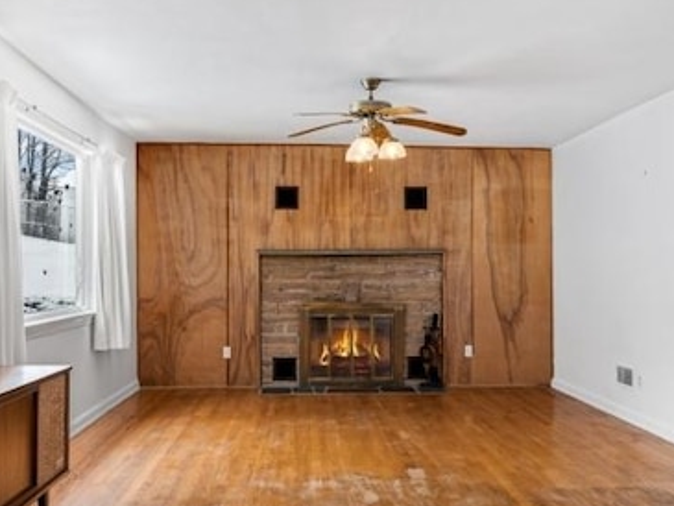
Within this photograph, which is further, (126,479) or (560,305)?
(560,305)

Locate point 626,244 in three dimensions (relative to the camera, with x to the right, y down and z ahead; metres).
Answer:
(2.42, -0.06, 5.73)

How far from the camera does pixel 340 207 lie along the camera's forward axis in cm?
726

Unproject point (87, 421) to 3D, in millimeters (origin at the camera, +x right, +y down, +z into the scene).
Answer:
(-1979, 1345, 5427)

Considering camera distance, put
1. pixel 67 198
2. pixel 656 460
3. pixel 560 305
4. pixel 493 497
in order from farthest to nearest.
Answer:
pixel 560 305 → pixel 67 198 → pixel 656 460 → pixel 493 497

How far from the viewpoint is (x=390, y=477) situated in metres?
3.96

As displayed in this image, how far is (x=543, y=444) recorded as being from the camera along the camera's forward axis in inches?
187

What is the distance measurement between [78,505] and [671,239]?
432cm

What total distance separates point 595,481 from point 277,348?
3907 mm

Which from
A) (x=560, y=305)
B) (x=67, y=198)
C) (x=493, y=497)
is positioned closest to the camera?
(x=493, y=497)

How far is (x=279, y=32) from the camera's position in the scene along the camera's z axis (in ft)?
12.9

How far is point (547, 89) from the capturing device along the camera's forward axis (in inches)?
201

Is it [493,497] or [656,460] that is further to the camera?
[656,460]

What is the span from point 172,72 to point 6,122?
1.19 meters

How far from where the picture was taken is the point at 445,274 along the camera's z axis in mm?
7266

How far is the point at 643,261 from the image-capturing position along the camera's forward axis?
544 cm

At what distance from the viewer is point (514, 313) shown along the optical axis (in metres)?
7.29

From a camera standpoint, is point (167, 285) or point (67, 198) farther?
point (167, 285)

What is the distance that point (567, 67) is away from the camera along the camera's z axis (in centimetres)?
458

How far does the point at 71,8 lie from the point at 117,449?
2.77 meters

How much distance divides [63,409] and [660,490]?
3.21m

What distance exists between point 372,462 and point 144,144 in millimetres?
4385

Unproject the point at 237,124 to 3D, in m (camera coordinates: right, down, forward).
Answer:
(-0.89, -1.14, 6.30)
